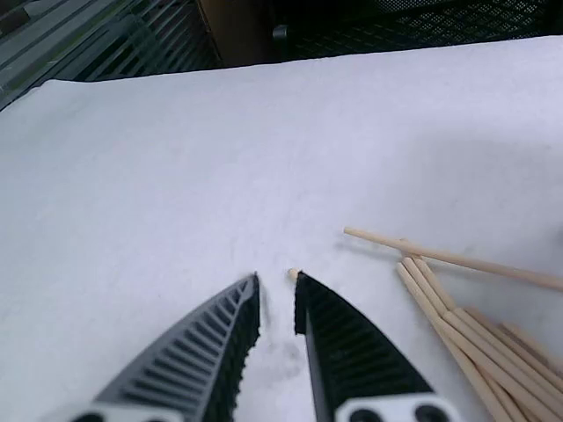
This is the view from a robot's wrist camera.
**Can you see whether the spot at pixel 358,349 or the spot at pixel 74,122 is farther from the camera?**
spot at pixel 74,122

**How do the spot at pixel 533,290 and the spot at pixel 133,304 compare, which is closer to the camera?**
spot at pixel 533,290

**Distance from camera: which is greater, the spot at pixel 251,201 or the spot at pixel 545,249?**
spot at pixel 251,201

**Please report the distance between the lens and the spot at pixel 176,272. Use centimeters.**
26

